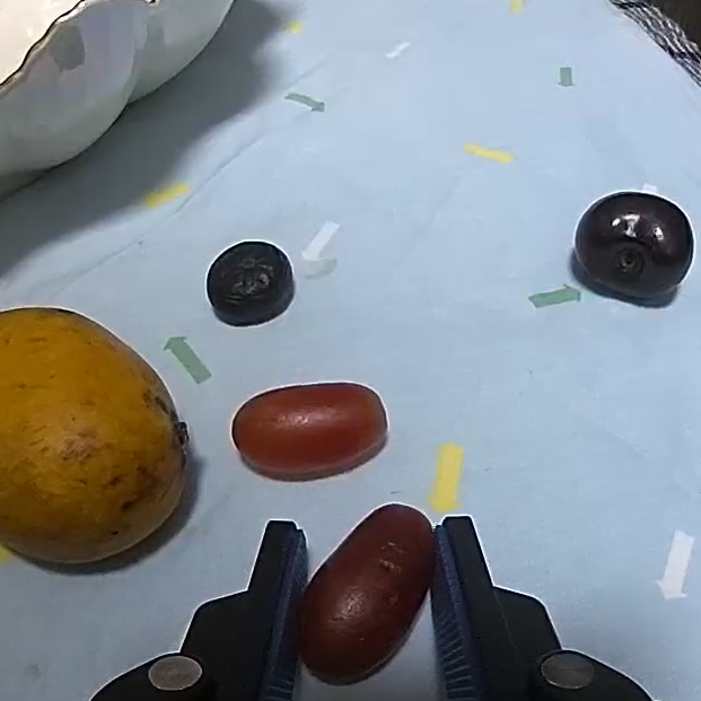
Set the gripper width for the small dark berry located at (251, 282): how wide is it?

The physical width of the small dark berry located at (251, 282) comes out to 0.02 m.

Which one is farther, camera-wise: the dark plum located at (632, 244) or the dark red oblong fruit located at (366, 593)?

Comparing how far the dark plum located at (632, 244) and the dark red oblong fruit located at (366, 593) are from the camera, the farther is the dark plum.

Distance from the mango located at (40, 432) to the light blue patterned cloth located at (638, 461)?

The light blue patterned cloth located at (638, 461) and the mango located at (40, 432) sit about 0.12 m from each other.

